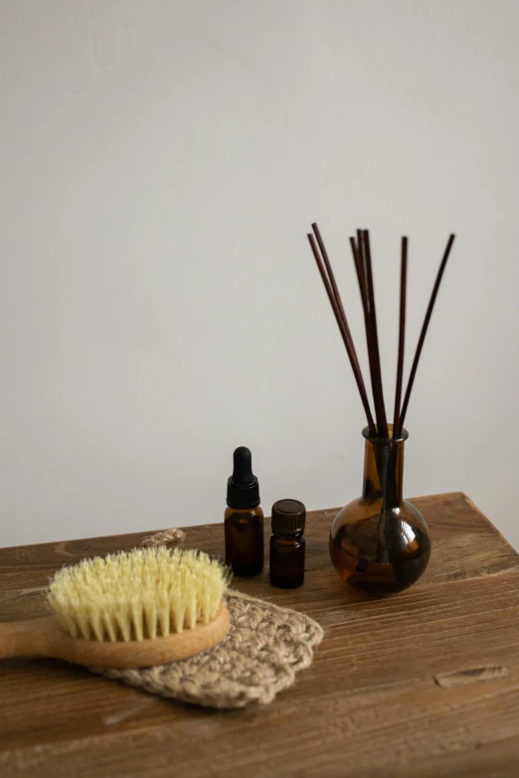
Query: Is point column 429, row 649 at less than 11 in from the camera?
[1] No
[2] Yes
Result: 1
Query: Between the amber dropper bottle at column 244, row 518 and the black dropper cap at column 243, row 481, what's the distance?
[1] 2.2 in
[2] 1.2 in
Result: 2
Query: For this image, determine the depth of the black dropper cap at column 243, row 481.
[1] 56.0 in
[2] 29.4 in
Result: 2
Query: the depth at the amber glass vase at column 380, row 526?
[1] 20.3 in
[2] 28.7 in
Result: 2
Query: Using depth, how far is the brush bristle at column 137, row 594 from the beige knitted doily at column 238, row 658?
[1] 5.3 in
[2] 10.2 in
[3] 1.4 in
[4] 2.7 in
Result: 4
